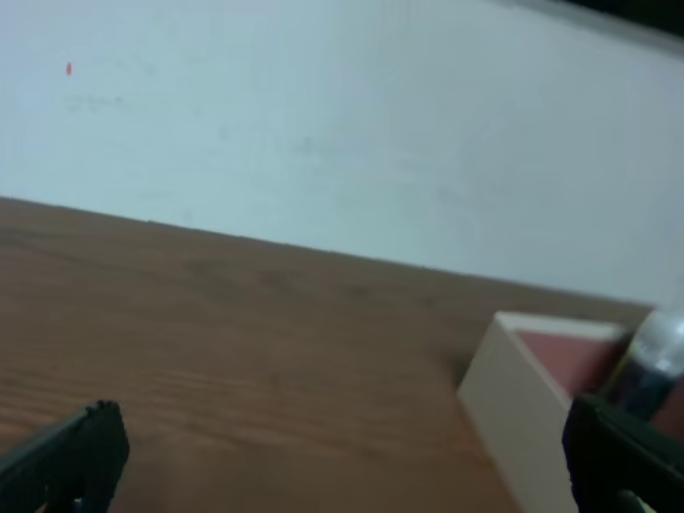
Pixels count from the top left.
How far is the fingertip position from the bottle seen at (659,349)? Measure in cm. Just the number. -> 39.4
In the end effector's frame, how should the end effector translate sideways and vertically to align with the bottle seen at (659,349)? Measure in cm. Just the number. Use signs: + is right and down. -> (26.9, 16.3)
